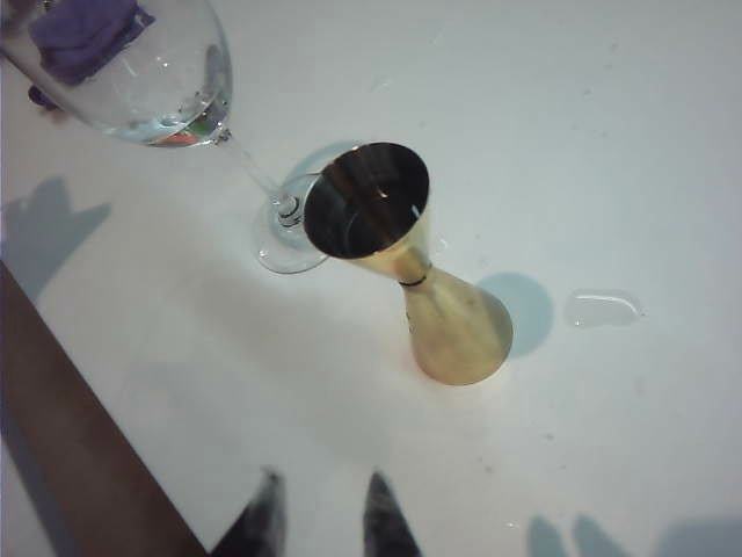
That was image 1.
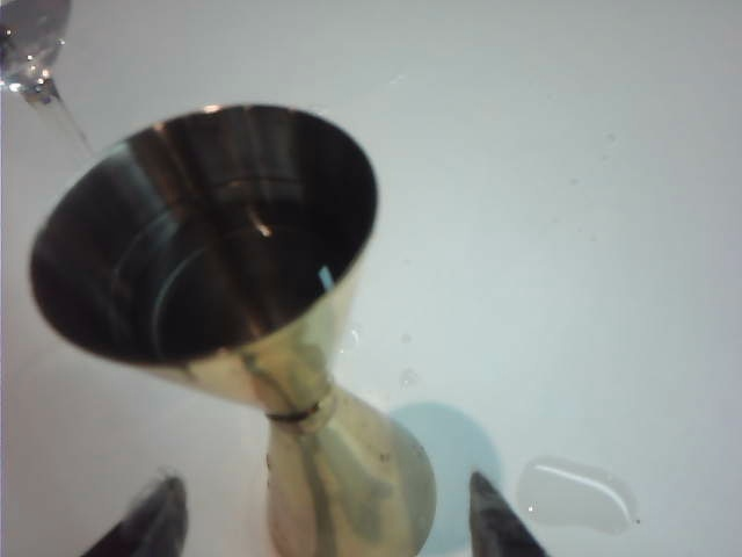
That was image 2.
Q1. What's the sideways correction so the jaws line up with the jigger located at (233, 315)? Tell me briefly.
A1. Maybe 1.5cm left.

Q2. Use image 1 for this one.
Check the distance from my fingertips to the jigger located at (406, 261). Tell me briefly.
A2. 8.9cm.

